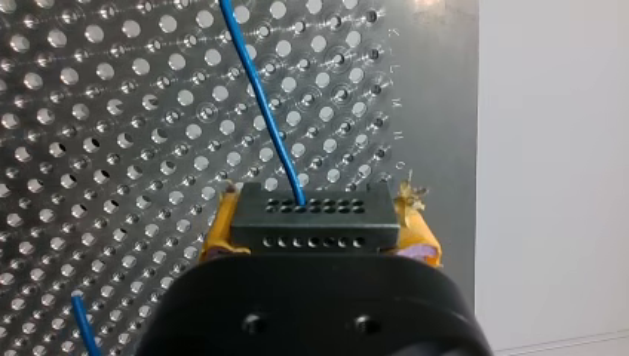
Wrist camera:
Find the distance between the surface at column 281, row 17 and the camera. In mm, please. 273
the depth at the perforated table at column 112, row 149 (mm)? 283
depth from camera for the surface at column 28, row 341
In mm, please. 310
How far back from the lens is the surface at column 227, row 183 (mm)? 310
